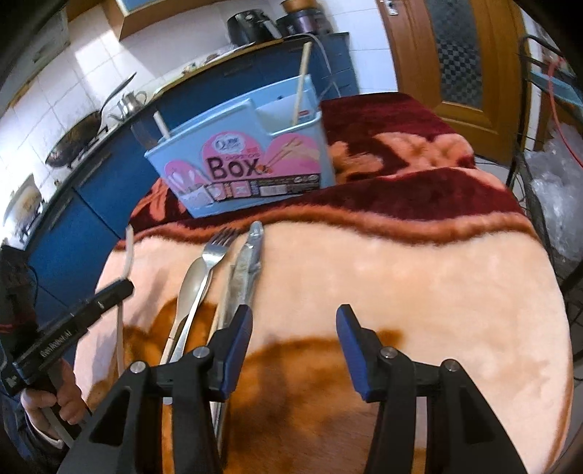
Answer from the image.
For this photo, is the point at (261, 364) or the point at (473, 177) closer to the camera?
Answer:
The point at (261, 364)
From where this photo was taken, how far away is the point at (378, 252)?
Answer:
15.2cm
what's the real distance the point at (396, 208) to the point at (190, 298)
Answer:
19.2cm
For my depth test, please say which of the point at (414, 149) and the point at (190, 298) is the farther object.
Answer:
The point at (414, 149)
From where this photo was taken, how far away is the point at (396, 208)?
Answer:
17.0cm
